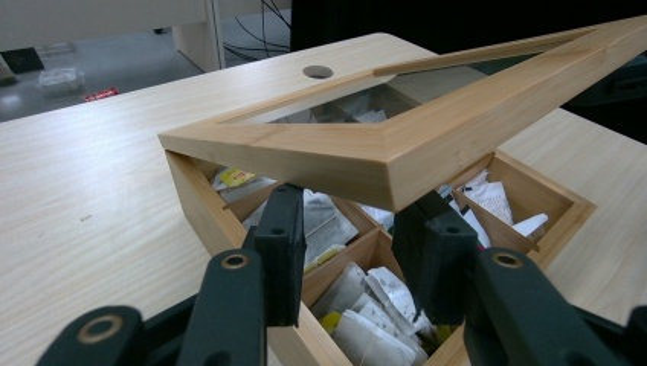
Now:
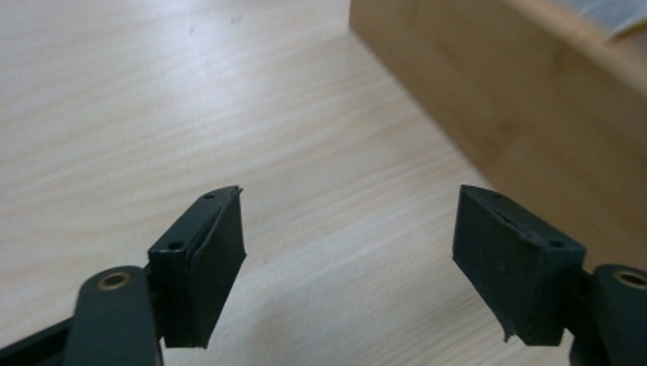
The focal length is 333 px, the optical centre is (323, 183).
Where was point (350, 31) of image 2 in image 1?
[185, 218]
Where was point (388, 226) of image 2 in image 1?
out of view
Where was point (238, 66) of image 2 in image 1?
[78, 270]
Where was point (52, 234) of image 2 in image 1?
out of view
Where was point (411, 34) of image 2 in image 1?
[211, 239]
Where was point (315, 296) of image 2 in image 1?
out of view
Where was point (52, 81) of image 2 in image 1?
out of view
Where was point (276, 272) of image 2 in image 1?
out of view
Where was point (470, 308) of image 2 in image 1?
out of view
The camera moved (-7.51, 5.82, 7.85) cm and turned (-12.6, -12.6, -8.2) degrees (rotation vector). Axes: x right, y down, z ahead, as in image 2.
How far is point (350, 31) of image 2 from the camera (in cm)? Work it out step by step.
Match in image 1: (185, 218)
Lens distortion: small
Corrected for the turn = (185, 218) rotated by (12.6, 12.6, 8.2) degrees = (266, 131)
Shift in y = 131 - 31 = 100 px
Pixels from centre = 131 - 183 = -52 px
Depth = (focal length × move down - pixels from centre × move ahead) / shift = (333 × 5.82 - (-52) × 7.85) / 100 = (1938.06 - (-408.2)) / 100 = 2346.26 / 100 = 23.5 cm
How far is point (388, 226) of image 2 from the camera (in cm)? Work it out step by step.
Match in image 1: out of view, so can't triangulate
Estimated depth ≈ 15.1 cm
